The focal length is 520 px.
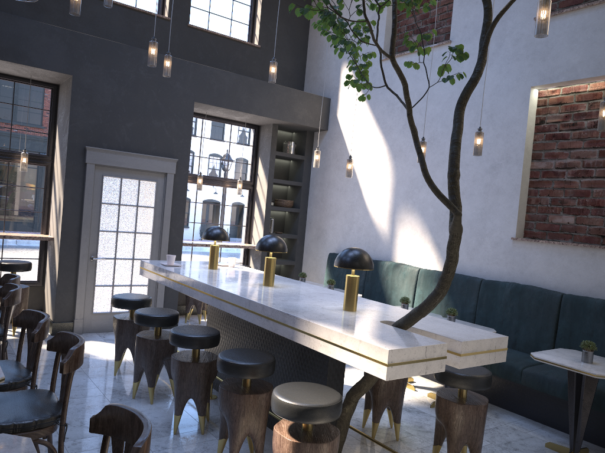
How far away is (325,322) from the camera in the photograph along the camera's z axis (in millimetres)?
2975

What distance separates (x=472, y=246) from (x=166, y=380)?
3.58 metres

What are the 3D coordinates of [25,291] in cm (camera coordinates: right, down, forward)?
(-317, 69, 598)

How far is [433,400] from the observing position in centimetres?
498

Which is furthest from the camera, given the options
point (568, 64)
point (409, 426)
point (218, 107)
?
point (218, 107)

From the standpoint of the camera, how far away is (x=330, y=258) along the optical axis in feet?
25.3

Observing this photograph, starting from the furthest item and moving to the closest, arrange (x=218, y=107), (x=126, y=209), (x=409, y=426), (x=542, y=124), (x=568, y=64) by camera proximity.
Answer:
(x=218, y=107) > (x=126, y=209) > (x=542, y=124) > (x=568, y=64) > (x=409, y=426)

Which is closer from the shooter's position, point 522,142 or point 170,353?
point 170,353

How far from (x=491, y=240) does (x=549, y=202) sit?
2.32 feet

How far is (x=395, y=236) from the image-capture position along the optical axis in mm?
6912

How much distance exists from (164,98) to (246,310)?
402 cm

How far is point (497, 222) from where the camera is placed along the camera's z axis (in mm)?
5708

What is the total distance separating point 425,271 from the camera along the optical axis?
6280 mm

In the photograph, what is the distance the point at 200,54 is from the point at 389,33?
8.96 ft

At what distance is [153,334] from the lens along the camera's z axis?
4385 mm

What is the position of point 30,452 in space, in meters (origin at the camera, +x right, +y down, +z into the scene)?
(-0.94, 0.76, 1.80)

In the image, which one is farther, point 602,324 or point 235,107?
point 235,107

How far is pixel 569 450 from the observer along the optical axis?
156 inches

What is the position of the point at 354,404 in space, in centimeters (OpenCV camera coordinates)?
(33, 110, 334)

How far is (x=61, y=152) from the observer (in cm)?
623

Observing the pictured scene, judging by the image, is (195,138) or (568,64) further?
(195,138)

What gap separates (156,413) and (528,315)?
3575 millimetres

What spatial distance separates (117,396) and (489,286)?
381 cm
